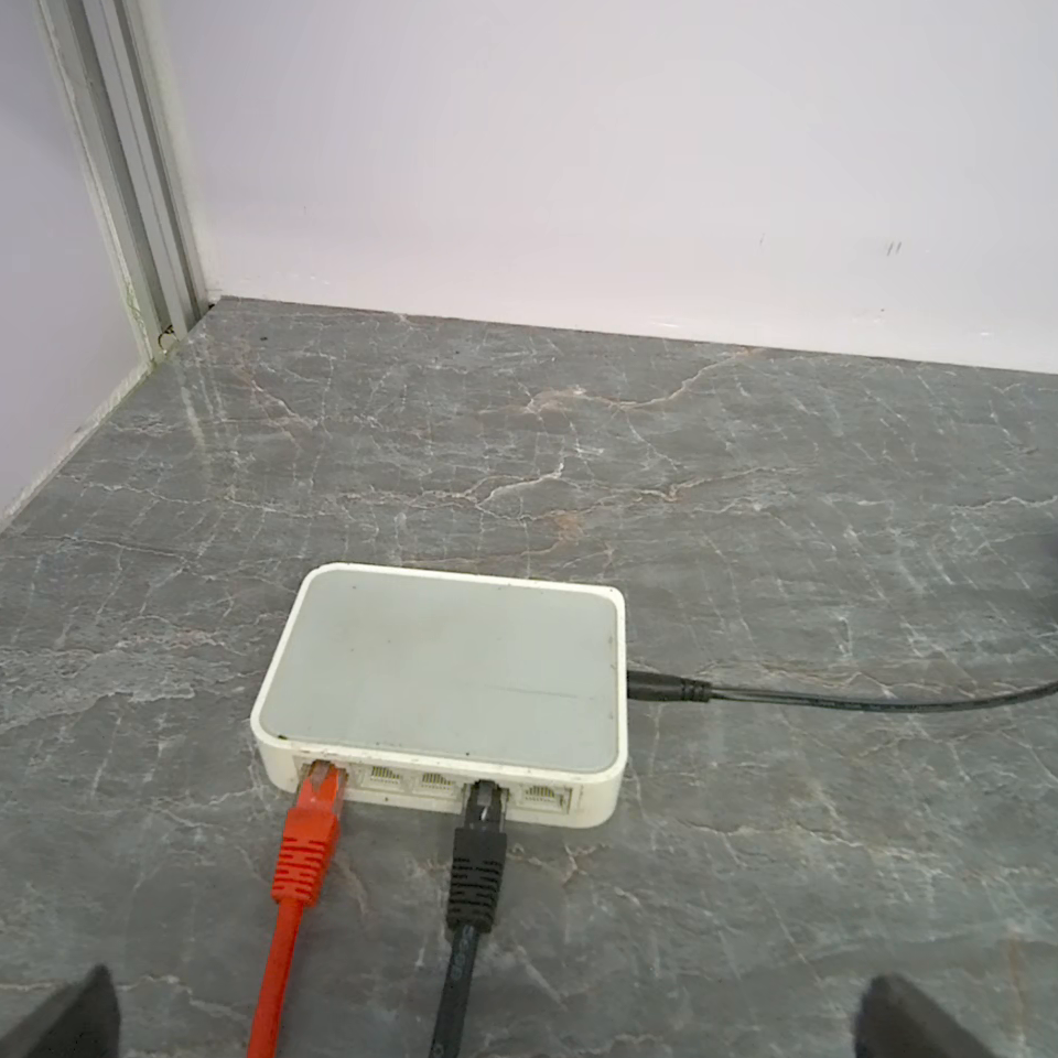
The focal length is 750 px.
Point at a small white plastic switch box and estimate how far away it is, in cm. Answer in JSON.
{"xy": [442, 678], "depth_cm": 21.6}
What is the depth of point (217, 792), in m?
0.22
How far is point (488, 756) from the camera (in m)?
0.20
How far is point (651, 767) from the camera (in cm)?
22.1
